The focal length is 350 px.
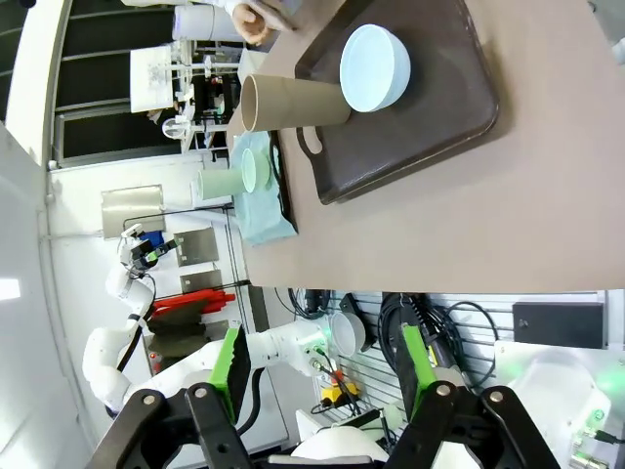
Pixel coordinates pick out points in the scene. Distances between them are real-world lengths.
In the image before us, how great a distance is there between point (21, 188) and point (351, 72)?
3565mm

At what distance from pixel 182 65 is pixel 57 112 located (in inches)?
79.42

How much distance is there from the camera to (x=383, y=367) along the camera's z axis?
836mm

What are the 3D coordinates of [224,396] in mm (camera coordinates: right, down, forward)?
(-29, 50, 104)

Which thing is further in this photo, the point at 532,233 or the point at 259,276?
the point at 259,276

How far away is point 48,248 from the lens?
3271 millimetres

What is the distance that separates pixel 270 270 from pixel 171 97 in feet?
8.058

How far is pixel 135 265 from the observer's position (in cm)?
104.8

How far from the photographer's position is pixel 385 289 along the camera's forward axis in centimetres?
54.5

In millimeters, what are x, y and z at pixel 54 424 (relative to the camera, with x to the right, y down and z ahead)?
(-2435, 1719, 2366)

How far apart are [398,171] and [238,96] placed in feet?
9.394

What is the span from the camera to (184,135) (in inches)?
114.51

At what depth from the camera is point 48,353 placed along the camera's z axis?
275.4cm

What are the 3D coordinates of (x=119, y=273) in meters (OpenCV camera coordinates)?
(-0.618, 0.101, 1.016)

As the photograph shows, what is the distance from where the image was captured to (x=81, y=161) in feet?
11.374

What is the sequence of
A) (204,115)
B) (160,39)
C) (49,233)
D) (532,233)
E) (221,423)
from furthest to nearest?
(160,39)
(49,233)
(204,115)
(532,233)
(221,423)

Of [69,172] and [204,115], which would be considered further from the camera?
[69,172]

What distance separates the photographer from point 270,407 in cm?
424.5

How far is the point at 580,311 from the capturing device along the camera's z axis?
1.215ft

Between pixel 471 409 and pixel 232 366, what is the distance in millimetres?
81

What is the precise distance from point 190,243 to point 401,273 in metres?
3.925

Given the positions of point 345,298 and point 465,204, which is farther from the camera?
point 345,298

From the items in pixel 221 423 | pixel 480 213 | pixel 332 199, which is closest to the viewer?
pixel 221 423
